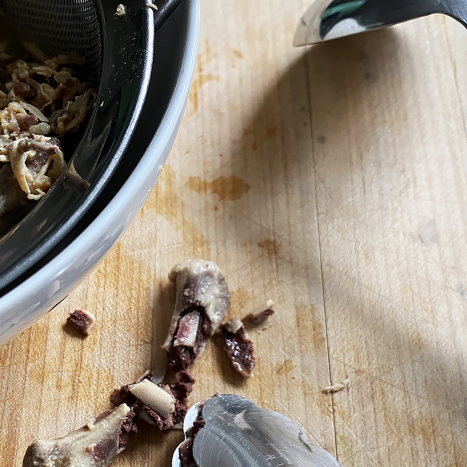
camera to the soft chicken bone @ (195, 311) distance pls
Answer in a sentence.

The scene depth at the soft chicken bone @ (195, 311) is 33.1 centimetres.

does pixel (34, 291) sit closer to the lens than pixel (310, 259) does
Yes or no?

Yes

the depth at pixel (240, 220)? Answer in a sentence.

From the viewpoint of this photo, pixel (240, 220) is 35.2 centimetres away.

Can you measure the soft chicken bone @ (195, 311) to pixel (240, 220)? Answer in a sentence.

The vector from the soft chicken bone @ (195, 311) to pixel (240, 220) has a length of 4.4 centimetres.

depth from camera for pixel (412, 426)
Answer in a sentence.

Pixel (412, 426) appears at a camera distance of 32.1 centimetres.

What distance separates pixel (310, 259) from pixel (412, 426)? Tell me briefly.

Straight-line distance, pixel (310, 259) to pixel (412, 426): 7.3 centimetres.

